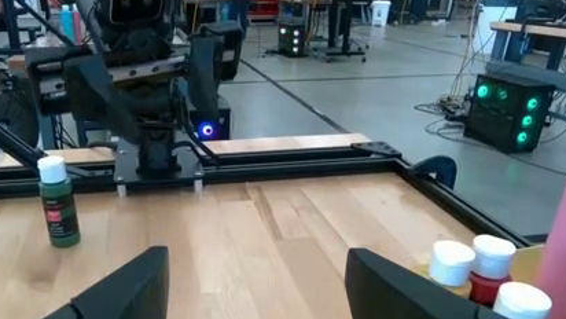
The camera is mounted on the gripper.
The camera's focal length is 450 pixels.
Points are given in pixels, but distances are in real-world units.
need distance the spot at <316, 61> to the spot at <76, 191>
about 5.85 m
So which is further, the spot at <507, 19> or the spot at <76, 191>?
the spot at <507, 19>
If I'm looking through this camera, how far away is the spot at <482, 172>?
about 3.02 m
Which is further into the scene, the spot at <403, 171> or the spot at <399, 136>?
the spot at <399, 136>
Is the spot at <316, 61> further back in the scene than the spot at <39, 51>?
yep
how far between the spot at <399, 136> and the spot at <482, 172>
about 0.76 m
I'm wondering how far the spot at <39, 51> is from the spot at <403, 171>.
about 0.54 m
